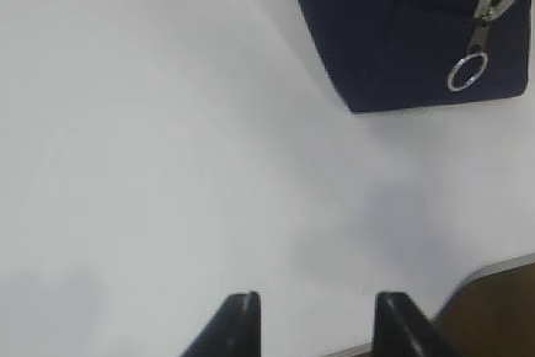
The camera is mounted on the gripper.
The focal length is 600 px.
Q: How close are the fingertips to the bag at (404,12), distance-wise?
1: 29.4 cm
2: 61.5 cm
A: 1
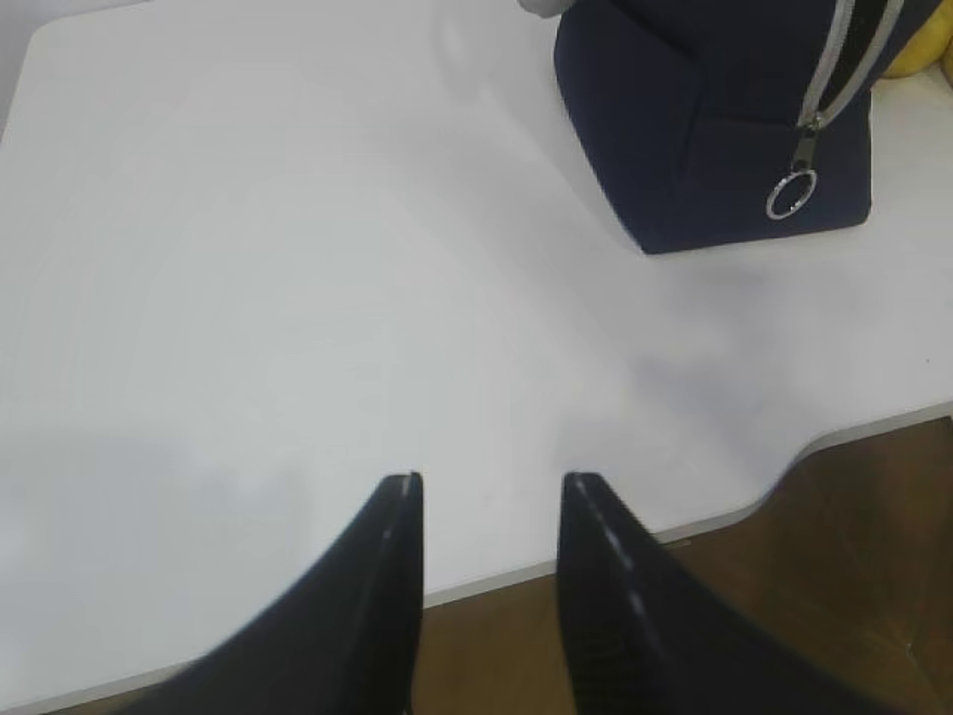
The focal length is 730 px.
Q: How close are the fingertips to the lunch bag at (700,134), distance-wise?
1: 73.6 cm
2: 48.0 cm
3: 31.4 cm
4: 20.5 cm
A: 3
